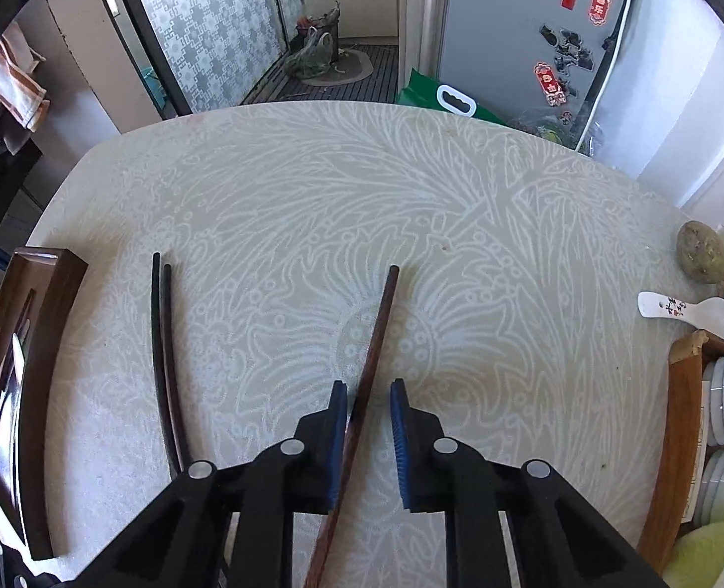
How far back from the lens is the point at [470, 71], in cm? About 51 centimetres.
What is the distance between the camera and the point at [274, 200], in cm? About 18 centimetres.
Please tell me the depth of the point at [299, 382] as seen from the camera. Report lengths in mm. About 135 millimetres.
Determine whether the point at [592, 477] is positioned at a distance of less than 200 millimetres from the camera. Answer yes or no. Yes.
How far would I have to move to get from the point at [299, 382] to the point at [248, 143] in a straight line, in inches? About 7 inches.
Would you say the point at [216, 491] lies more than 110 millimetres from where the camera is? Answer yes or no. No.
